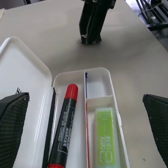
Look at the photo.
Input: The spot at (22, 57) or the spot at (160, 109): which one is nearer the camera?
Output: spot at (160, 109)
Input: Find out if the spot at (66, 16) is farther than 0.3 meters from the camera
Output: yes
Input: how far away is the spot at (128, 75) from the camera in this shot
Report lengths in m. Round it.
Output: 0.26
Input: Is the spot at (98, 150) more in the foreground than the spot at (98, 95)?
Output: yes
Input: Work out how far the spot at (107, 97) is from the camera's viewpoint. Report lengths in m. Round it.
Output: 0.21
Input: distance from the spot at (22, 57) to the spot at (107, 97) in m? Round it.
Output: 0.12
